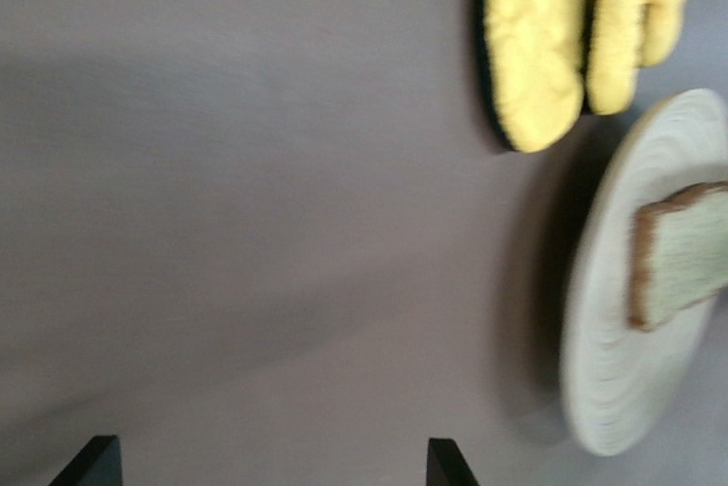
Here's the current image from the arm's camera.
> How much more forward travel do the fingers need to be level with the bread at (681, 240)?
28.3 cm
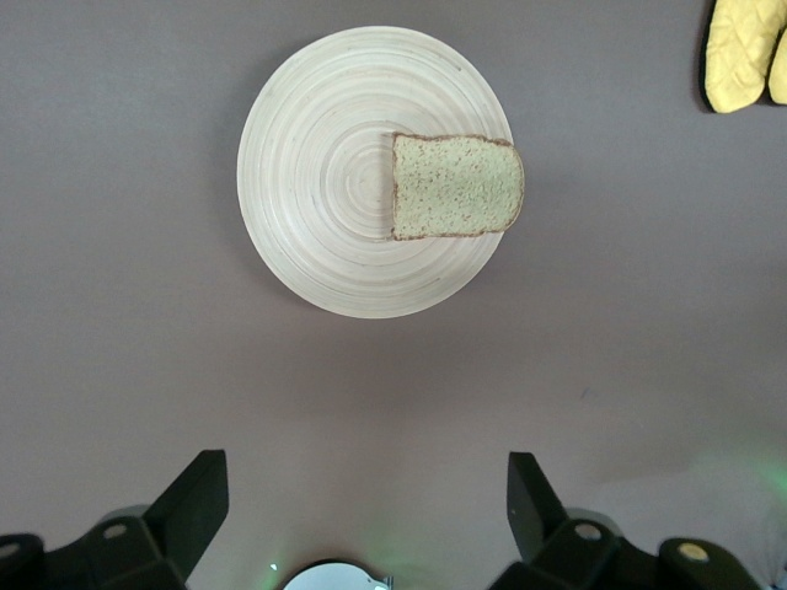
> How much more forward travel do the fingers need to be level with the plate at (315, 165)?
36.1 cm
